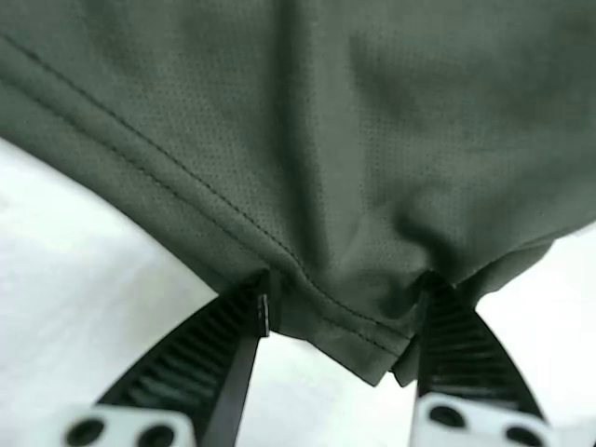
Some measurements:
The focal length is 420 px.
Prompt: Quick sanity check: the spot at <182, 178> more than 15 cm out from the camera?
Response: nope

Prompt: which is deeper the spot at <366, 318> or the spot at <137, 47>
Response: the spot at <366, 318>

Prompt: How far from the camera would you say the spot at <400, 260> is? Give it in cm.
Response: about 13 cm

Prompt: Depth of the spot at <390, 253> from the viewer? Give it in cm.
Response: about 13 cm

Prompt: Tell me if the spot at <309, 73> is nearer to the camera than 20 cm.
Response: yep

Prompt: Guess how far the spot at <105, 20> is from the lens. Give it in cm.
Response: about 10 cm

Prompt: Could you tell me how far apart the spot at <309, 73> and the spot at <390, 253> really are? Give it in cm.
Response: about 6 cm

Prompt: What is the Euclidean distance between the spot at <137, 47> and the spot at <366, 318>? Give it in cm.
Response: about 10 cm

